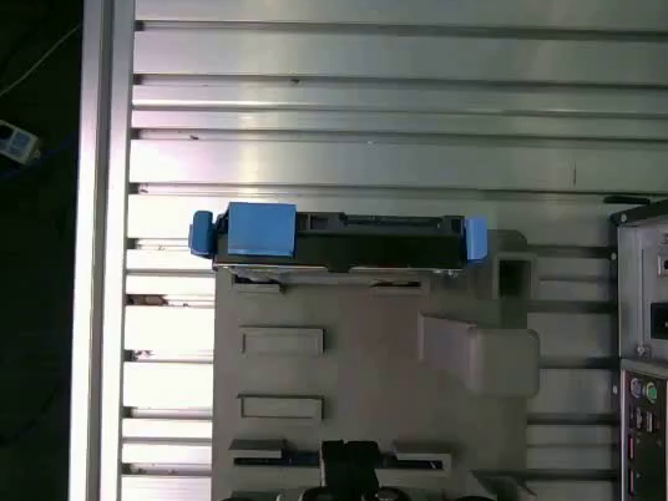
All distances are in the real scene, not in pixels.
Operator: If I drew a straight line from the point at (112, 208) to the point at (379, 122), how long would it be? No need to be exact. Tell me briefly.
Robot: ~20 cm
Operator: what is distance of the point at (150, 355) to the camera
No need to be exact. Tell me briefly.
Robot: About 35 cm.
Operator: Could you work out the distance between the point at (658, 363) and the point at (30, 281)? No need to be exact. Tell me briefly.
Robot: Roughly 126 cm in a straight line.
Operator: Give me the depth of the point at (112, 208). No need to be exact. Answer in a sentence.
Robot: I'd estimate 35 cm.
